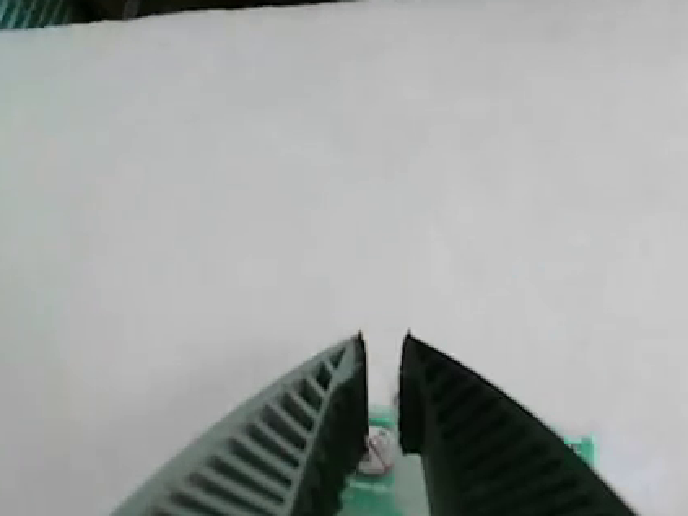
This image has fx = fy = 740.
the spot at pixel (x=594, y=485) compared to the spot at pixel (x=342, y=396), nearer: The spot at pixel (x=594, y=485)
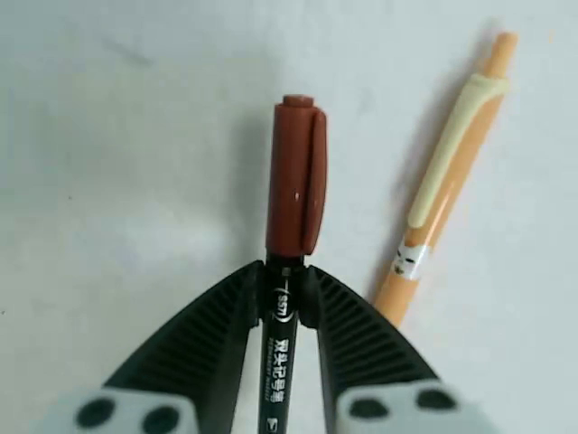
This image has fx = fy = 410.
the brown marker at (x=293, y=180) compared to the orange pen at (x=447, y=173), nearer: The brown marker
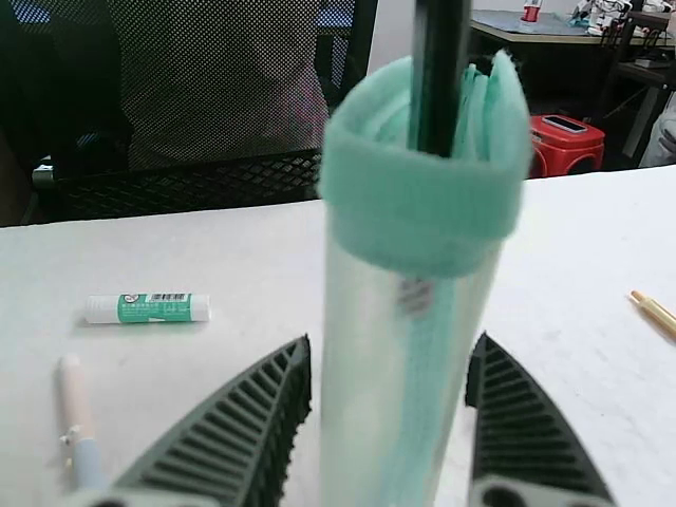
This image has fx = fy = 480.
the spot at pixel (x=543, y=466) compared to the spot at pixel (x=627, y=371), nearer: The spot at pixel (x=543, y=466)
